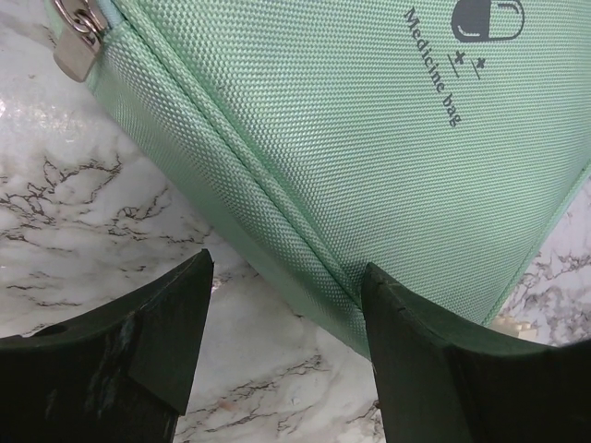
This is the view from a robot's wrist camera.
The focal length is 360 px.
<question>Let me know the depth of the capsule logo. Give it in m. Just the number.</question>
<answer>0.154</answer>
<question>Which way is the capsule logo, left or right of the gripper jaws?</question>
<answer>right</answer>
